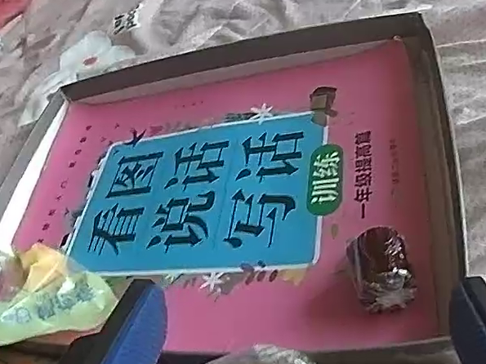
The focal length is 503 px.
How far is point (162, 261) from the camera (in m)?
0.27
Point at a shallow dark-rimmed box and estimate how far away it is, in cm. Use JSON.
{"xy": [449, 154], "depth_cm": 24.8}
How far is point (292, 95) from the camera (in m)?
0.34
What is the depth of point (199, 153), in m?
0.33
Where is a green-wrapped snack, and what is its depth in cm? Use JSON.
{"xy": [48, 294], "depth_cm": 25.0}
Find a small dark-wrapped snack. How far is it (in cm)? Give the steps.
Location: (383, 258)
Endpoints: (369, 228), (393, 311)
Apparent size = sqrt((393 - 369)^2 + (311 - 228)^2) = 86 px
Physical size ≈ 3.8 cm
Distance = focal length * physical size / apparent size = 503 * 3.8 / 86 = 22.2 cm
